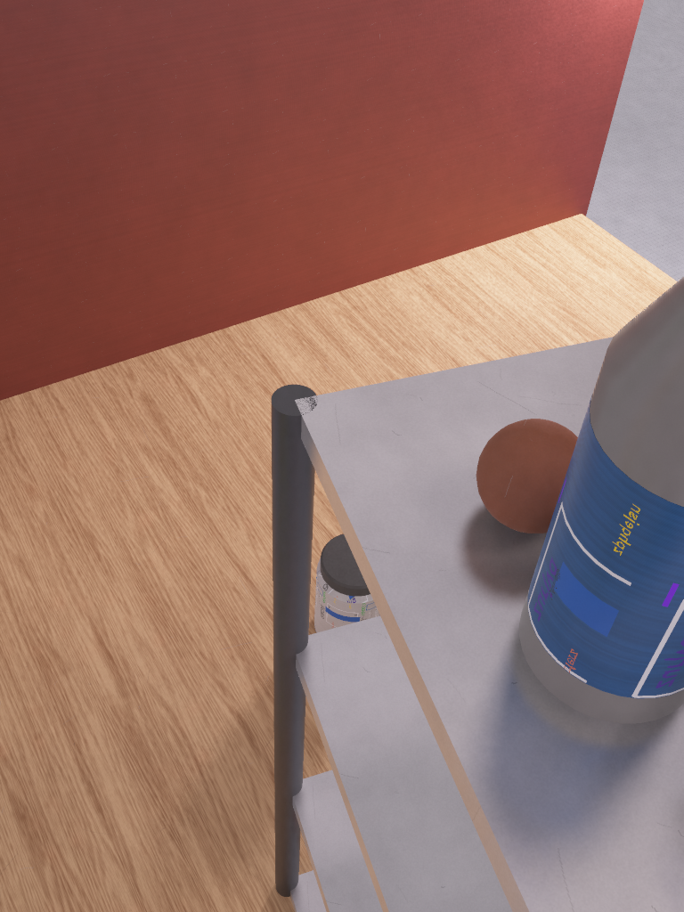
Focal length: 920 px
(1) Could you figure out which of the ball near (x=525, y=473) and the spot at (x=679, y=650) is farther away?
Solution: ball near (x=525, y=473)
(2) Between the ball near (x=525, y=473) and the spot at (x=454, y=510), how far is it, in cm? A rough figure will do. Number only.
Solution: 4
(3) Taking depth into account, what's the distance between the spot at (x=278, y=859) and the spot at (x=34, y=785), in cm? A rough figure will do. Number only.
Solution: 24
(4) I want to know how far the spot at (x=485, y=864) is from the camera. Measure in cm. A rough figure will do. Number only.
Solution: 42
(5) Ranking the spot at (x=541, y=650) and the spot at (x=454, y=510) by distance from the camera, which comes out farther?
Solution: spot at (x=454, y=510)
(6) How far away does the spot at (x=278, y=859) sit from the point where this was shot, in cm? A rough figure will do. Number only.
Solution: 70
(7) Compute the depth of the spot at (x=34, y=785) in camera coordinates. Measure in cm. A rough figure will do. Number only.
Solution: 80
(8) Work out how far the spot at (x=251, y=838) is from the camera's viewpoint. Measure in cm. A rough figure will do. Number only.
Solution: 78
